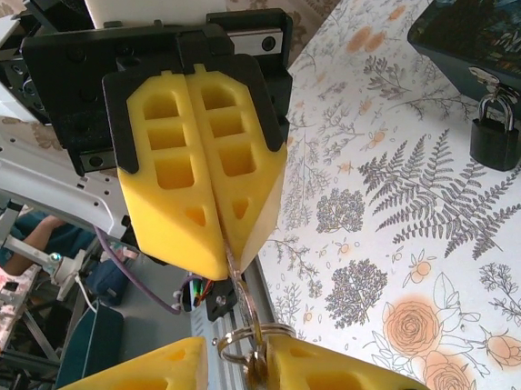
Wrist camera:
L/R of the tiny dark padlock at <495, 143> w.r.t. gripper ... Right
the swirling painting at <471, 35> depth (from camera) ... 22 centimeters
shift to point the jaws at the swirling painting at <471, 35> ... Right by 15 centimeters and up by 8 centimeters
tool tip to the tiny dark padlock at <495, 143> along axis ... 16 centimeters
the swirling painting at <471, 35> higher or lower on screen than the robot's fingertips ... Higher
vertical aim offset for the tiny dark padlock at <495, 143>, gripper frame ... Up by 2 centimeters
